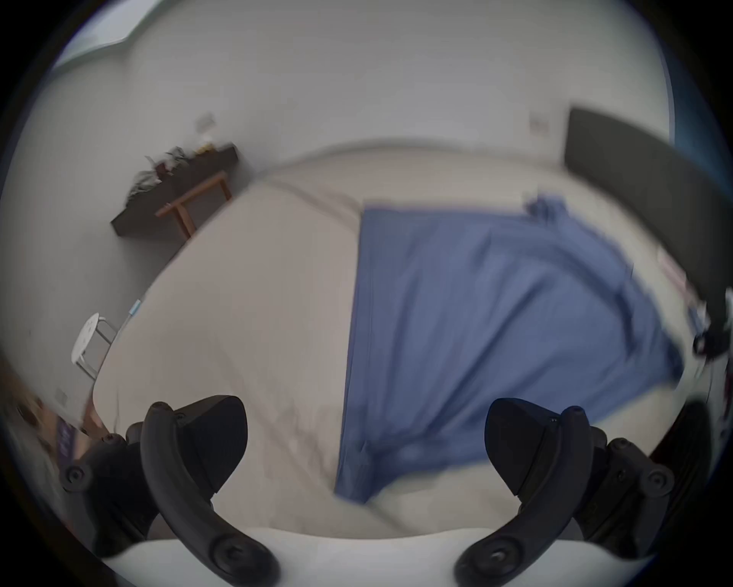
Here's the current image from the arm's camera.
Camera distance of the surface at (411, 149)? Answer in a sentence. It's about 41.2 inches away.
Which is closest to the camera between the surface at (465, 278) and the surface at (384, 442)? Answer in a sentence. The surface at (384, 442) is closer to the camera.
Compute the norm of the vector from the surface at (216, 334) to the surface at (465, 278). Tell me briefly. Estimated: 15.4 inches.
Compared with the surface at (361, 403), is the surface at (403, 299) farther from the camera? yes
Q: distance between the surface at (411, 149) and the surface at (361, 403)? Tell me briefly. Estimated: 50.9 inches.
Checking: how far is the surface at (393, 302) from my camera right now? Tell me briefly. Roughly 11.4 inches.
How far away does the surface at (216, 334) sit from the point where this was shot? Tell me briefly. About 11.0 inches.
